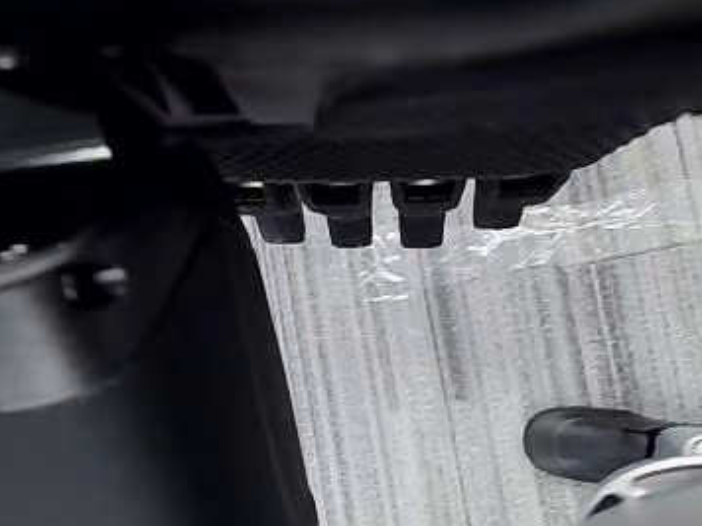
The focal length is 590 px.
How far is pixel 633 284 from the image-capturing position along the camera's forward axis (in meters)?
0.554

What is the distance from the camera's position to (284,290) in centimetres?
63.5

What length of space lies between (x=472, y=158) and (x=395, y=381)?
529 mm

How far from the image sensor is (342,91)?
0.191 feet

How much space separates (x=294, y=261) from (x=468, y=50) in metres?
0.589

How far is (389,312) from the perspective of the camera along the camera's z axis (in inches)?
23.78

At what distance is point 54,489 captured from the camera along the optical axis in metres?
0.046

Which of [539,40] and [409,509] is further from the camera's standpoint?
[409,509]

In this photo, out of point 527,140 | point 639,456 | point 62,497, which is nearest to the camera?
point 62,497

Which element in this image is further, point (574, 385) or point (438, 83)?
point (574, 385)

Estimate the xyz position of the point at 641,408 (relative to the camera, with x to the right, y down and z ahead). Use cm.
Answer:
(26.7, 13.4, 53.4)

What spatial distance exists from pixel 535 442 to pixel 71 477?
550mm

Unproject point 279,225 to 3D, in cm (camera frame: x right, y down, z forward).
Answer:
(-1.6, -0.8, 13.6)

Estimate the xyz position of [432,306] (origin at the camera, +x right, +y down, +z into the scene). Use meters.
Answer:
(0.083, 0.044, 0.595)

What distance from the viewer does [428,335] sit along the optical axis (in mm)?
591

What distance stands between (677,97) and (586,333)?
536 millimetres

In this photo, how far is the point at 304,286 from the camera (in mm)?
630

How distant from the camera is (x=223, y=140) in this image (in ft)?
0.219

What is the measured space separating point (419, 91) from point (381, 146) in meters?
0.015

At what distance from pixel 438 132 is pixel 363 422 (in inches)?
21.64

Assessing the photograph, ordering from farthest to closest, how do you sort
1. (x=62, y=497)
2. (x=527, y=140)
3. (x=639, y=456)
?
(x=639, y=456) → (x=527, y=140) → (x=62, y=497)

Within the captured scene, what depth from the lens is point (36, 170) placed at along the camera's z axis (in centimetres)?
5.0

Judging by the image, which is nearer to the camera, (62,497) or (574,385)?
(62,497)
